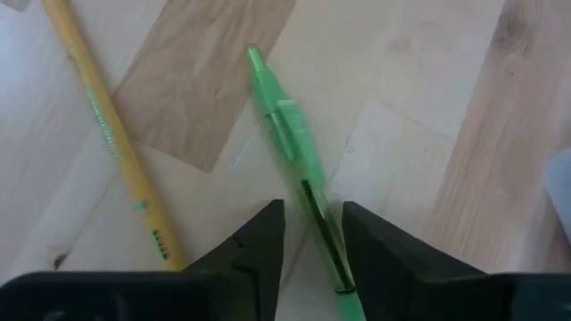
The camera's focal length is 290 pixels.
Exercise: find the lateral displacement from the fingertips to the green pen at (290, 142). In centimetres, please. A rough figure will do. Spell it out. One centimetre to the left.
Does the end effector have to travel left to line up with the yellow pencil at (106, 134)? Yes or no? Yes.
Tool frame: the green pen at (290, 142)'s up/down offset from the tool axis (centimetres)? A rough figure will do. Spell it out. Three centimetres up.
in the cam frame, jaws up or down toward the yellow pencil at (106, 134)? Up.
